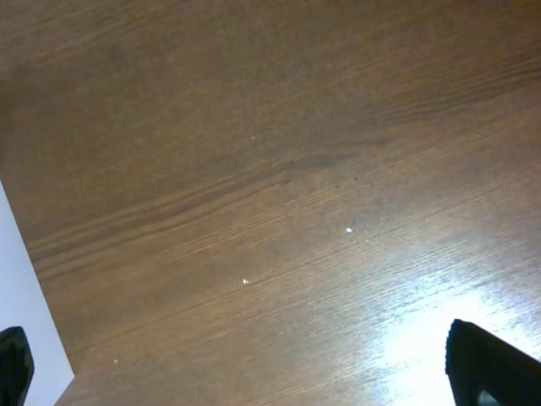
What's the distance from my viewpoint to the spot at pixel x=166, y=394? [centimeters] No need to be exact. 35 cm.
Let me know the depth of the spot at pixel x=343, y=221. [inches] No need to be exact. 14 in.
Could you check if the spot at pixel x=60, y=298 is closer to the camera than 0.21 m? Nope.
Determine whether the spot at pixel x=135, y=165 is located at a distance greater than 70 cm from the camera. Nope.
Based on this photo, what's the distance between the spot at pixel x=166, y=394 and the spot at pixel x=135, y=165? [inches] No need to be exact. 8 in.
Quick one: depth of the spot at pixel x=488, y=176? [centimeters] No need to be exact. 39 cm.
